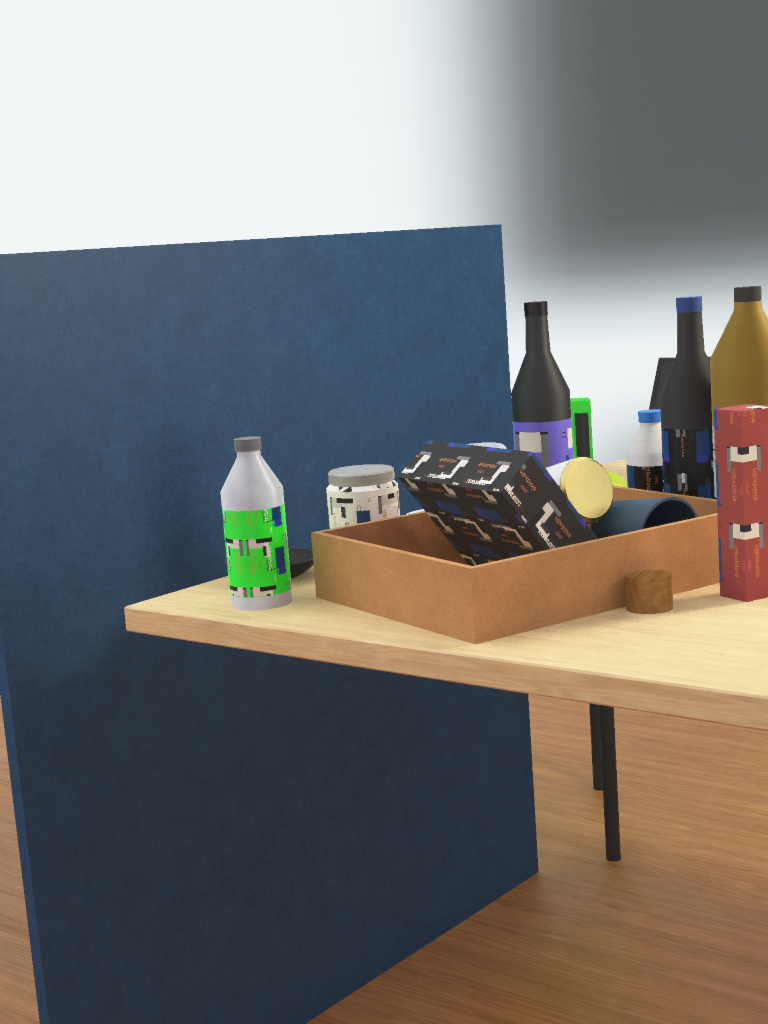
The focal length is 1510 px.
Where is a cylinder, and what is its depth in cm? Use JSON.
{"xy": [649, 591], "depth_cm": 152.1}
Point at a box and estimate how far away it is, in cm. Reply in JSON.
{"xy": [742, 500], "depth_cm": 152.7}
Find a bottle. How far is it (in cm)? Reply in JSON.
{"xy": [255, 532], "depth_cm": 165.0}
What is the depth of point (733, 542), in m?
1.547
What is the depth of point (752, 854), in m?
2.872
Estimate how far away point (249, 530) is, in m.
1.650
